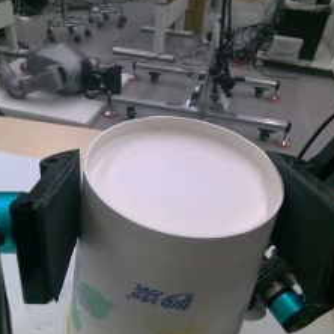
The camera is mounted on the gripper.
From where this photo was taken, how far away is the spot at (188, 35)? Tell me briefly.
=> The camera sees the spot at (188, 35) at a depth of 3.09 m.
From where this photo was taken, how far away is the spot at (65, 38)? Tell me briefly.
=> The camera sees the spot at (65, 38) at a depth of 2.63 m.
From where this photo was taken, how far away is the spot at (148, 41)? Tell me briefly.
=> The camera sees the spot at (148, 41) at a depth of 2.83 m.
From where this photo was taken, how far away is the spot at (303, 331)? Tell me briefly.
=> The camera sees the spot at (303, 331) at a depth of 0.26 m.
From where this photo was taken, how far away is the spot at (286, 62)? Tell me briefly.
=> The camera sees the spot at (286, 62) at a depth of 2.54 m.
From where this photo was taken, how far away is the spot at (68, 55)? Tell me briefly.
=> The camera sees the spot at (68, 55) at a depth of 1.73 m.
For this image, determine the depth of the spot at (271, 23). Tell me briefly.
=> The spot at (271, 23) sits 2.57 m from the camera.
